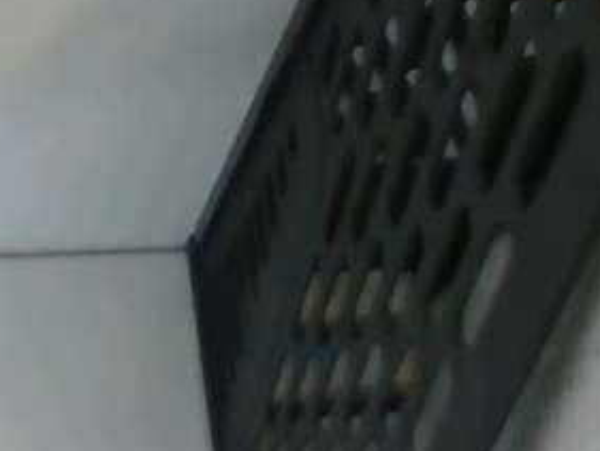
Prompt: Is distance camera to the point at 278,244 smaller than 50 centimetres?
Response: Yes

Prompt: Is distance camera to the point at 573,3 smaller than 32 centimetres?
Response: Yes

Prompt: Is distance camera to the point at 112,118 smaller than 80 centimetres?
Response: Yes

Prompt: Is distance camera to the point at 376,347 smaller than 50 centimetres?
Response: Yes

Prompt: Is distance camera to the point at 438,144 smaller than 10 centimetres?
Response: No

